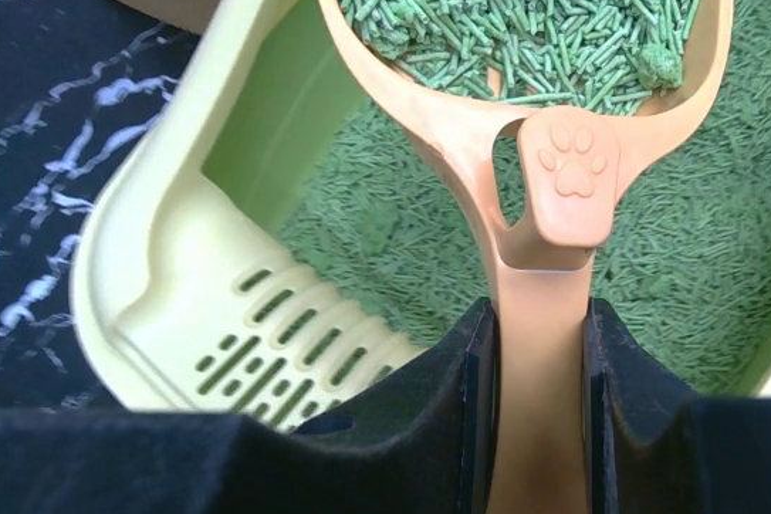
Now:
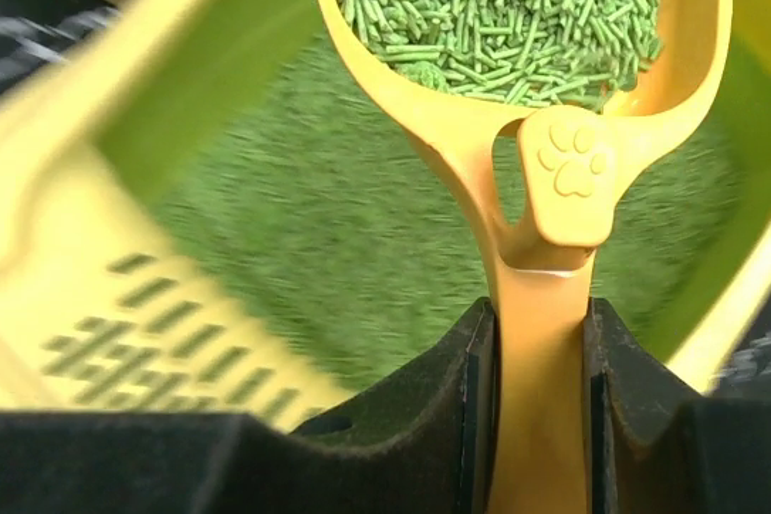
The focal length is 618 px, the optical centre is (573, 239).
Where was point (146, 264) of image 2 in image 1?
[268, 279]
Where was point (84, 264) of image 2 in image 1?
[215, 286]
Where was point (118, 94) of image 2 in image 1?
[213, 122]
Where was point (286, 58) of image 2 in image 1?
hidden
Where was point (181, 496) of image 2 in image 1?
on the gripper
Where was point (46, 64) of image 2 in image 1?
hidden
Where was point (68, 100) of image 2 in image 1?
[174, 136]
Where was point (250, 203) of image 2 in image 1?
[365, 206]
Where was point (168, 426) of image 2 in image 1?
on the gripper
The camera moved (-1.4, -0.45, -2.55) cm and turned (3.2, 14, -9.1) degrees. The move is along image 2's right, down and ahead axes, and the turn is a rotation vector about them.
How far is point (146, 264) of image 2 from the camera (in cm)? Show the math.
Same point in image 1: (268, 279)
Lens distortion: small
Corrected for the turn = (268, 279) rotated by (-3.2, -14, 9.1) degrees = (42, 253)
Parallax in x = 42 - 146 = -104 px
Pixels from centre = 42 - 573 = -531 px
Depth = (focal length * move right - pixels from centre * move ahead) / parallax = (618 * (-1.4) - (-531) * (-2.55)) / (-104) = (-865.2 - 1354.05) / (-104) = -2219.25 / (-104) = 21.3 cm
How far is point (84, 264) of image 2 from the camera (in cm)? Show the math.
Same point in image 1: (215, 286)
Lens distortion: small
Corrected for the turn = (215, 286) rotated by (-3.2, -14, 9.1) degrees = (-34, 251)
Parallax in x = -34 - 84 = -118 px
Pixels from centre = -34 - 573 = -607 px
Depth = (focal length * move right - pixels from centre * move ahead) / parallax = (618 * (-1.4) - (-607) * (-2.55)) / (-118) = (-865.2 - 1547.85) / (-118) = -2413.05 / (-118) = 20.4 cm
